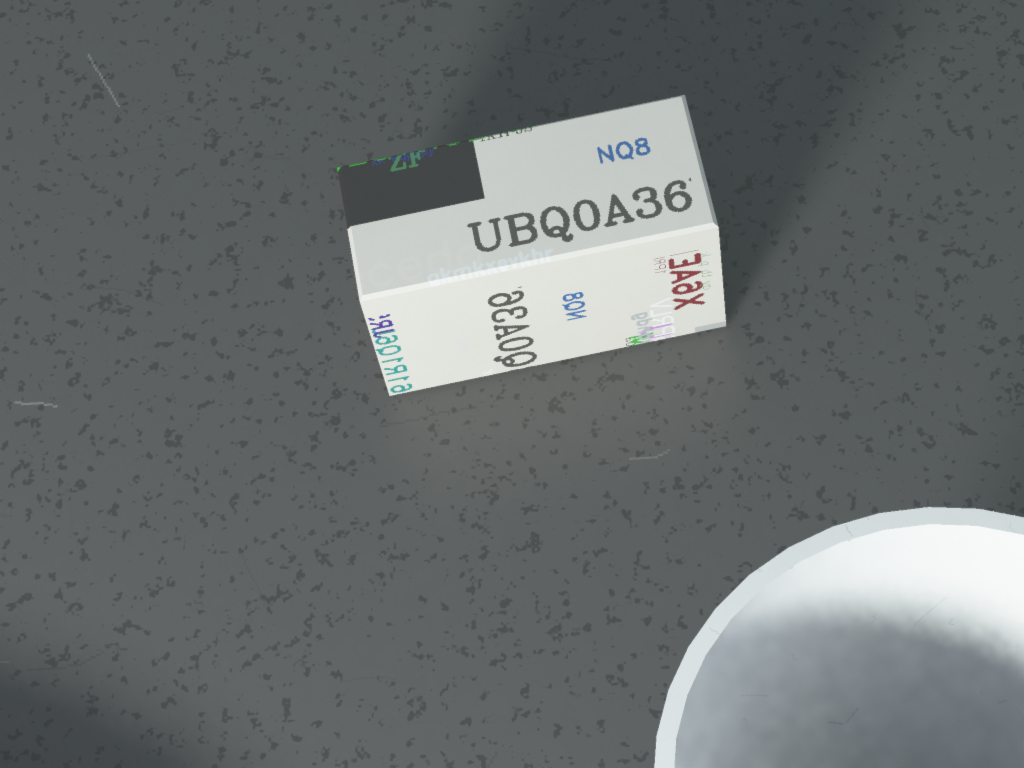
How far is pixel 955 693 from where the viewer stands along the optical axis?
45.0 cm

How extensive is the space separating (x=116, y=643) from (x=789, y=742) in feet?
0.473

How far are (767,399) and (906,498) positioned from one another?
35mm

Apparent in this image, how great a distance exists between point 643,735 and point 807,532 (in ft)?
0.172

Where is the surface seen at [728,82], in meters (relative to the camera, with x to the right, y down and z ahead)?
(0.047, -0.065, 0.565)

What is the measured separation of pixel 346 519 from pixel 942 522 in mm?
152

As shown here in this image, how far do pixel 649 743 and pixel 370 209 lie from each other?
0.116 m

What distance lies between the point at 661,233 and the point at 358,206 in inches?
2.36

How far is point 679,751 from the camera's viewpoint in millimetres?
399

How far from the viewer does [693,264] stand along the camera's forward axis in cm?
51.2

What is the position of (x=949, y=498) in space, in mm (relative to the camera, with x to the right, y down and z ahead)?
(85, 22, 512)

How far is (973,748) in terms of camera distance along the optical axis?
1.518 feet

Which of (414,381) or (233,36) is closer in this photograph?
(414,381)

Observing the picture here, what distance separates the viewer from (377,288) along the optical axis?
1.649ft

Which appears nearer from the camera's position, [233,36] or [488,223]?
[488,223]

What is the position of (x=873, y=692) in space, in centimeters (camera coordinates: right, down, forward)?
(6.2, 5.3, 44.8)

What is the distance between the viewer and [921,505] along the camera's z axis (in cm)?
51.2

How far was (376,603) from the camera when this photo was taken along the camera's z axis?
1.688ft

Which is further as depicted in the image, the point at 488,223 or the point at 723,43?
the point at 723,43

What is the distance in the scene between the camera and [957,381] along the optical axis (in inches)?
20.62

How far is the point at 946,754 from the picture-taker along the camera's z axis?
18.37 inches
